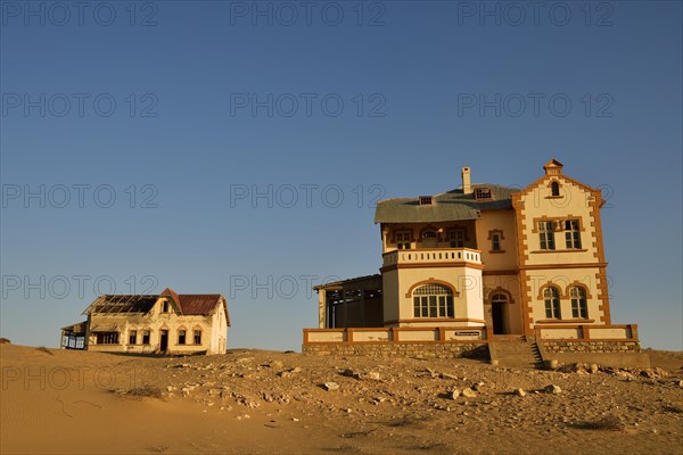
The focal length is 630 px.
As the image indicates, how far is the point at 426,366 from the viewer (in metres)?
27.4

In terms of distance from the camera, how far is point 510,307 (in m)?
37.9

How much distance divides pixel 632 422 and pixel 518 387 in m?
5.52

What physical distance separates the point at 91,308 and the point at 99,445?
4132 centimetres

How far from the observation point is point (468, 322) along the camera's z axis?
34.7m

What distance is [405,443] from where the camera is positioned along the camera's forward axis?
1652 cm

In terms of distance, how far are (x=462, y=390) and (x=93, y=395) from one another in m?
12.4

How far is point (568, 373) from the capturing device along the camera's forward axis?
27609 millimetres

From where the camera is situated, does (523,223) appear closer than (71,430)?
No

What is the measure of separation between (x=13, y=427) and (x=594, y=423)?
1600cm

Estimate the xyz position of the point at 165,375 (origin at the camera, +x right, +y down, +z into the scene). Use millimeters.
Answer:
(-6697, 5657, 23859)

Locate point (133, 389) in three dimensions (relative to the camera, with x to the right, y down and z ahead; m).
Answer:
(-6.65, 5.19, 20.06)

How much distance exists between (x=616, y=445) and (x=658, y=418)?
3637mm

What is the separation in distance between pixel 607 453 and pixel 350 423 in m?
7.11

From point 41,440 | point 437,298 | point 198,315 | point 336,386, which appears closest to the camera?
point 41,440

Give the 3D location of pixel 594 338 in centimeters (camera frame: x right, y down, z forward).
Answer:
(1295, 567, 3203)

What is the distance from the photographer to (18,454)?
1523 centimetres

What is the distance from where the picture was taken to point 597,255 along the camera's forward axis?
121 feet

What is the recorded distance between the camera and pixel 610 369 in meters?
30.2

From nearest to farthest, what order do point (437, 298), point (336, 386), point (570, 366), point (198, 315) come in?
1. point (336, 386)
2. point (570, 366)
3. point (437, 298)
4. point (198, 315)

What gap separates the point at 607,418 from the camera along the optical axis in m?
18.3

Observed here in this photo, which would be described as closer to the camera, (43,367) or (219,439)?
(219,439)

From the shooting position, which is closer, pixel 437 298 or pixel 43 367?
pixel 43 367
